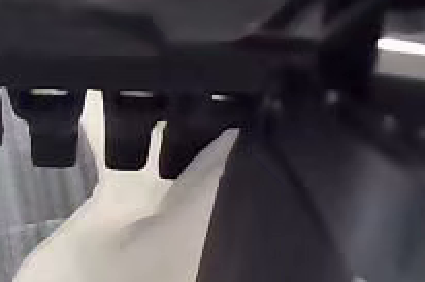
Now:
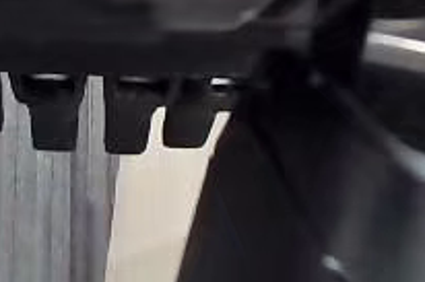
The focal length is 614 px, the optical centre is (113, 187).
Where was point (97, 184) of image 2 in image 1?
out of view
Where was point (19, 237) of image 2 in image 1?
out of view
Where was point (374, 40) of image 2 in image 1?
moved
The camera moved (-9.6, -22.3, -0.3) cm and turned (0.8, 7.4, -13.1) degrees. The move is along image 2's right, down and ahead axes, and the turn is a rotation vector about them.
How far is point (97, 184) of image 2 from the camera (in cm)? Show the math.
Same point in image 1: out of view, so can't triangulate
Depth: about 62.7 cm
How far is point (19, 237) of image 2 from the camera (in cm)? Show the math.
Same point in image 1: out of view, so can't triangulate
Depth: about 59.5 cm
